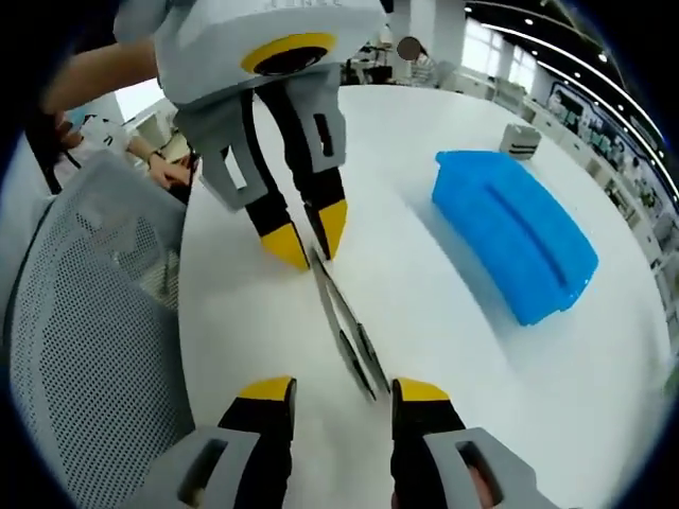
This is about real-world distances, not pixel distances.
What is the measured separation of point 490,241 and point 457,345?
8.4 cm

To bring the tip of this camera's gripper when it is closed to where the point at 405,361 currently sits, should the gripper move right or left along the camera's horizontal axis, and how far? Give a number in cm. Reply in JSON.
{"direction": "right", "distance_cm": 3.6}

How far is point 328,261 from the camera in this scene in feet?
0.558

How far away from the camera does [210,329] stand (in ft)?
0.465

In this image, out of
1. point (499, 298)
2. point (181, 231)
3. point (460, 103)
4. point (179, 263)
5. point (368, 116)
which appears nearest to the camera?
point (499, 298)

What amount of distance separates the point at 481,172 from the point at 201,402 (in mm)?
333

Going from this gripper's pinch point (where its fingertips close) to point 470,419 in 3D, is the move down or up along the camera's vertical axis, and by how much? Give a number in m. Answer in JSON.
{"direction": "down", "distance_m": 0.034}

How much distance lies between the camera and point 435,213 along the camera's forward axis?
19.6cm

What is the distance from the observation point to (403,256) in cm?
17.1

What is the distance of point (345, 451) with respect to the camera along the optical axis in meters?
0.100

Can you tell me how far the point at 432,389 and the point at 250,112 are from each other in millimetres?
162

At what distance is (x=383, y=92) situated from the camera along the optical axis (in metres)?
0.471

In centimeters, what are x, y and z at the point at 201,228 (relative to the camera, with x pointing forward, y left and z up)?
(19.7, 14.7, 4.5)

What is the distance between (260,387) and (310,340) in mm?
55

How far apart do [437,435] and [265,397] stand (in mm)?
67

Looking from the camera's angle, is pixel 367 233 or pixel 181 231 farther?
pixel 181 231

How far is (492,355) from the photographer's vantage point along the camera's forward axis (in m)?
0.125

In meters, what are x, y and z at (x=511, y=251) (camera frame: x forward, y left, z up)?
(0.127, -0.122, 0.014)

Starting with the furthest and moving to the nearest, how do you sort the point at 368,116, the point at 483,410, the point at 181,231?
the point at 368,116 → the point at 181,231 → the point at 483,410

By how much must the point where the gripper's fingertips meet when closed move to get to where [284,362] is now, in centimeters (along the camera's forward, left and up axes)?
(0.5, 4.0, 0.4)

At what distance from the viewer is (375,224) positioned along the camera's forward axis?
0.621 feet

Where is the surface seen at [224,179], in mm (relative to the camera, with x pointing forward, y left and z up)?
(97, 60, 47)

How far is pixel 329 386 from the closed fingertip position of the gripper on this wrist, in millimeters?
14

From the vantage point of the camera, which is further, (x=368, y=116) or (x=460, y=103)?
(x=460, y=103)

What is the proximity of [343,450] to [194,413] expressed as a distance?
0.104 m

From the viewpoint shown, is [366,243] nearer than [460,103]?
Yes

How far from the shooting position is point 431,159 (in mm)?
254
